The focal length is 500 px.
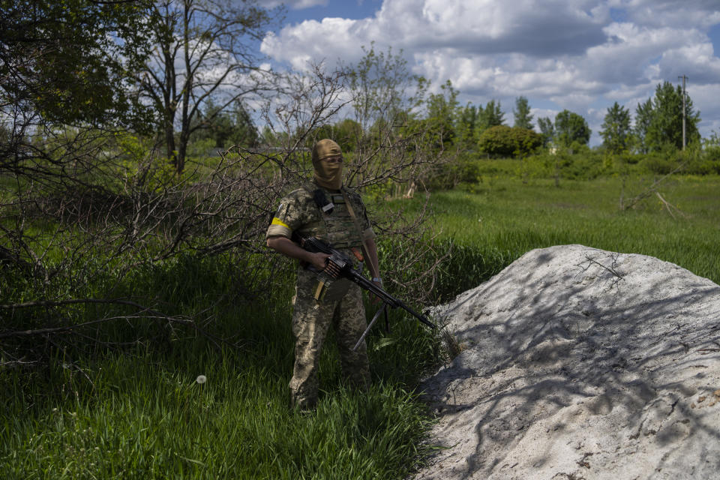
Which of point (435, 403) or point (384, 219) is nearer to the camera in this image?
point (435, 403)

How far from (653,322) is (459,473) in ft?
6.10

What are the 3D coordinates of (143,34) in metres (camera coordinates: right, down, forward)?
(-5.05, -4.79, 11.75)

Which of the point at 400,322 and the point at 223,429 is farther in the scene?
the point at 400,322

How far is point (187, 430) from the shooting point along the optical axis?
9.39 feet

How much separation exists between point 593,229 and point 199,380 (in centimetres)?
768

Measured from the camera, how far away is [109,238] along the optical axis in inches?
216

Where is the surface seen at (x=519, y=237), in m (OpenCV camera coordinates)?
(2.38, -0.04, 7.53)

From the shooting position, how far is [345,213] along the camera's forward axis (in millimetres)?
3402

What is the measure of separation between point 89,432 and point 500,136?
5065cm

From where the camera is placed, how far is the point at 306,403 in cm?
336

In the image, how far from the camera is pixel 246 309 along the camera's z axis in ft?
16.0

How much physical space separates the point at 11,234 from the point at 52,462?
243cm

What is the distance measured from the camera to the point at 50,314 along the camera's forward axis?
4098 mm

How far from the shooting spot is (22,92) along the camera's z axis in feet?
12.7

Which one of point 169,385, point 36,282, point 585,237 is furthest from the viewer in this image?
point 585,237

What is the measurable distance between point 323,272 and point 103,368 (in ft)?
5.55

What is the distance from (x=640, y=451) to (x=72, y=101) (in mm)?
5482

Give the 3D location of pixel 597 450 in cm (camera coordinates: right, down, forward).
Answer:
(117, 103, 247)

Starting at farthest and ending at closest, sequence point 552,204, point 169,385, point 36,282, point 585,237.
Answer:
point 552,204
point 585,237
point 36,282
point 169,385

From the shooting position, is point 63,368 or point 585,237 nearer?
point 63,368

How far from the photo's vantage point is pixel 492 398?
3.44m

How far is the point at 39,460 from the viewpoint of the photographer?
99.5 inches
